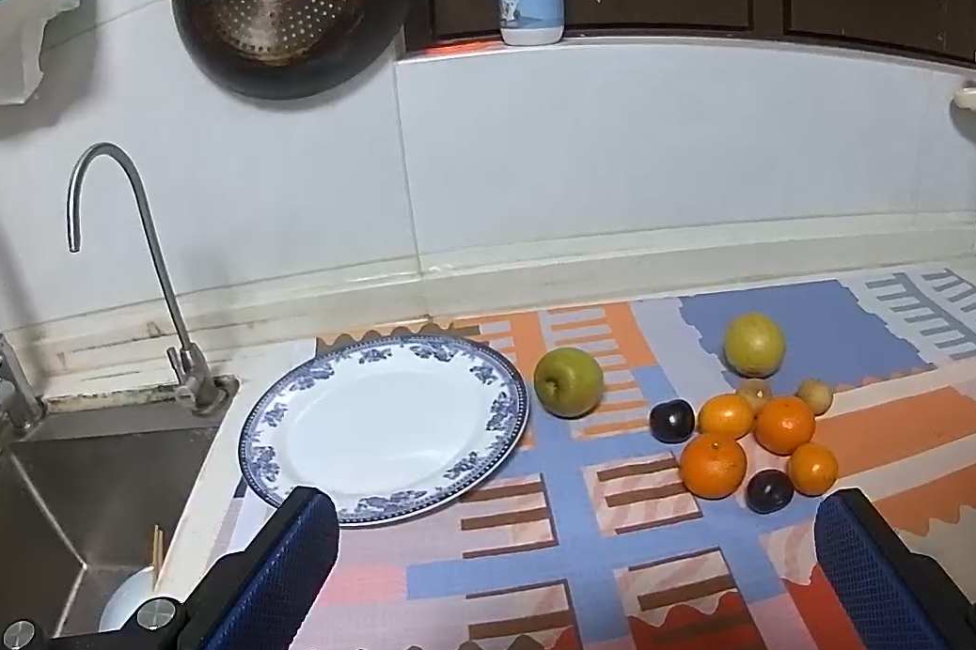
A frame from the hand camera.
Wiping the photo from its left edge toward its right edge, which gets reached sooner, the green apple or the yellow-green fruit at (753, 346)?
the green apple
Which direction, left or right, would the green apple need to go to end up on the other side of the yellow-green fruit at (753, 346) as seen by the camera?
right
